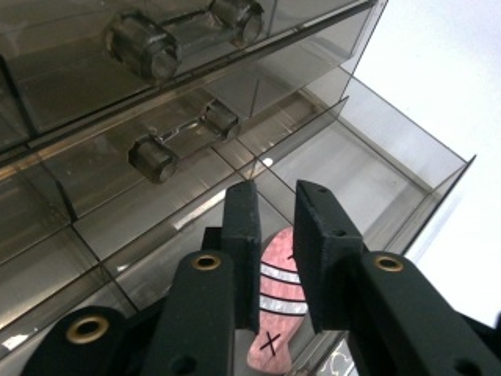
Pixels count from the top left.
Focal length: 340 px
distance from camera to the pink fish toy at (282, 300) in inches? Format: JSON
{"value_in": 4.9}
